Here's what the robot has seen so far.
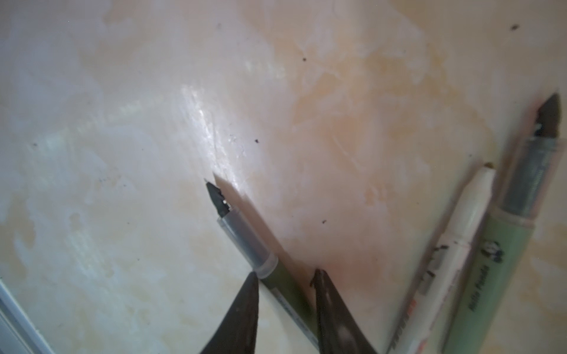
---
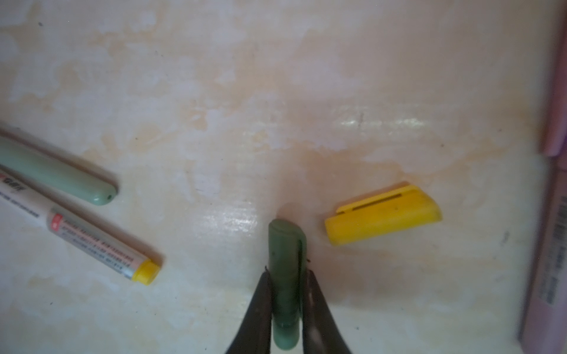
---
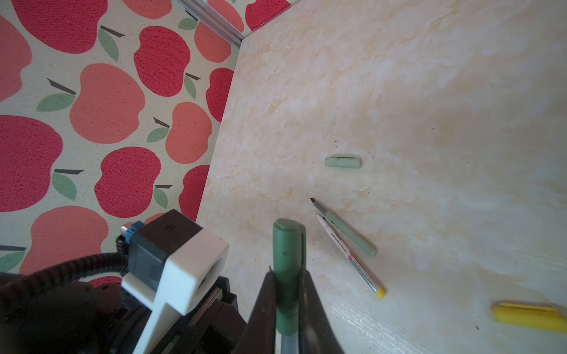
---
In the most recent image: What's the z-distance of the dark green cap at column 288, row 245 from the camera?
About 0.081 metres.
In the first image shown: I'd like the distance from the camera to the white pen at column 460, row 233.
About 0.078 metres.
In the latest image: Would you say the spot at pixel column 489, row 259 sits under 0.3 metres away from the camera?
Yes.
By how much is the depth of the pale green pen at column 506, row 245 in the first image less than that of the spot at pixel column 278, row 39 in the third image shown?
0.445 metres.
